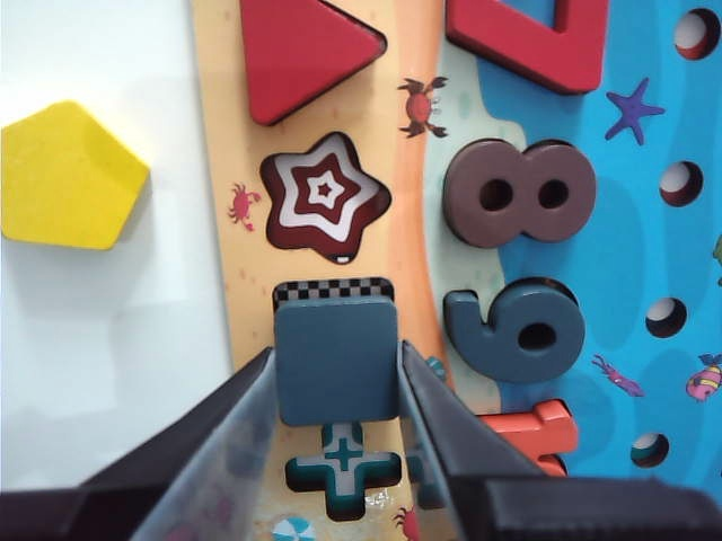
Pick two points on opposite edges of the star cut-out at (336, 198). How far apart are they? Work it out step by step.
True size: about 3.3 cm
Edges: (266, 225), (380, 182)
Size in the image = sqrt((380 - 266)^2 + (225 - 182)^2) = 122 px
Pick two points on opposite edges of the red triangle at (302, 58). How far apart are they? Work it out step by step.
True size: about 3.3 cm
Edges: (246, 63), (383, 52)
Size in the image = sqrt((383 - 246)^2 + (63 - 52)^2) = 137 px
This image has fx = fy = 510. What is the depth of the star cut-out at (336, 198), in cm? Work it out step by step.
Distance from the camera = focal length * true size / size in the image = 510 * 3.3 / 122 = 13.8 cm
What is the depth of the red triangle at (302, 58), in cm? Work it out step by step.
Distance from the camera = focal length * true size / size in the image = 510 * 3.3 / 137 = 12.3 cm
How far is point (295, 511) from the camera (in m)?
0.161
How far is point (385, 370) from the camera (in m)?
0.134
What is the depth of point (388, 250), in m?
0.141
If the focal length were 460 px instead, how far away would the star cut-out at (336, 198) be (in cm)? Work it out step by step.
Distance from the camera = focal length * true size / size in the image = 460 * 3.3 / 122 = 12.4 cm
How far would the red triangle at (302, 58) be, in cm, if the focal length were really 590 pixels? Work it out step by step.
Distance from the camera = focal length * true size / size in the image = 590 * 3.3 / 137 = 14.2 cm
